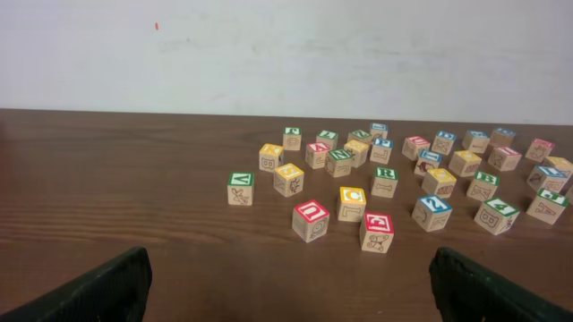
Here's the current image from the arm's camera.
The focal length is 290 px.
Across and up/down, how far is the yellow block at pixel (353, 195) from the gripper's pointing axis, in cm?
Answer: right 7.8, then down 12.0
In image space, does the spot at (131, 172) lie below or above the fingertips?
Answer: above
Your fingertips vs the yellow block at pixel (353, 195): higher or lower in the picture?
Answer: lower
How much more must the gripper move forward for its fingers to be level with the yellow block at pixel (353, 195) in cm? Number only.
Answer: 22.8
